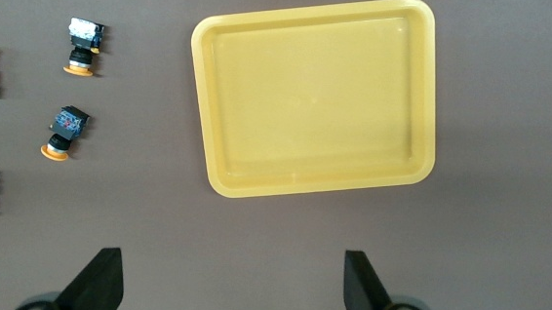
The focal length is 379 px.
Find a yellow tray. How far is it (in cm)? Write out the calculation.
Position in the image: (314, 95)
Edges: (199, 108), (435, 89)
Span in pixels = √((435 − 199)² + (108 − 89)²) = 237 px
Real span ≈ 33.6 cm
Depth = focal length × real span / span in pixels = 379 × 33.6 / 237 = 53.7 cm
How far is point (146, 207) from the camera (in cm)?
60.3
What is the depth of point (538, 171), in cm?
57.1
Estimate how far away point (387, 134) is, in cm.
57.0
